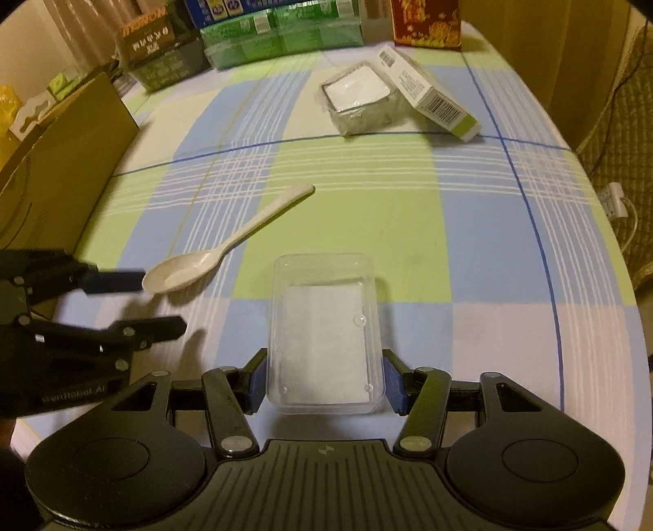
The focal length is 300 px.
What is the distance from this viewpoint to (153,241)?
256 millimetres

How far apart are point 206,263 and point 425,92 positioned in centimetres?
21.9

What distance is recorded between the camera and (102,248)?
0.891 ft

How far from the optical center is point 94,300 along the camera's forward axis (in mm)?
237

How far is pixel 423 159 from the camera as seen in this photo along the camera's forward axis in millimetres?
241

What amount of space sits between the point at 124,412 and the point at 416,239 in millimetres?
196

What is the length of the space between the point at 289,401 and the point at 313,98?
0.332 m

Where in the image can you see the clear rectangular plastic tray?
(325,327)

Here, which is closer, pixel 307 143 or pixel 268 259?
pixel 268 259

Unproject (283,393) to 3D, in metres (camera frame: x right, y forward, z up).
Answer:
(-0.020, 0.133, -0.051)

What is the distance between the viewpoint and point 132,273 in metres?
0.189

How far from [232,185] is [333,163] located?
97mm

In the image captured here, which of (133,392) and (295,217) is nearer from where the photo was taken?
(133,392)

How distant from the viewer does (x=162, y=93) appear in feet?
1.473

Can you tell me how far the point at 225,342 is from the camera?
0.637 feet

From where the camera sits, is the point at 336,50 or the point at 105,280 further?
the point at 336,50

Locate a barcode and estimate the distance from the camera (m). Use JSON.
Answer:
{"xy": [442, 111], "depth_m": 0.209}

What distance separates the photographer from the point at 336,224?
22.4 cm

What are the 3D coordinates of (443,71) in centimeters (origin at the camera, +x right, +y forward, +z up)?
(15.6, 31.0, 28.0)

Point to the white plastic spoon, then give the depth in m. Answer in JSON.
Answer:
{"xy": [212, 257], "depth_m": 0.228}
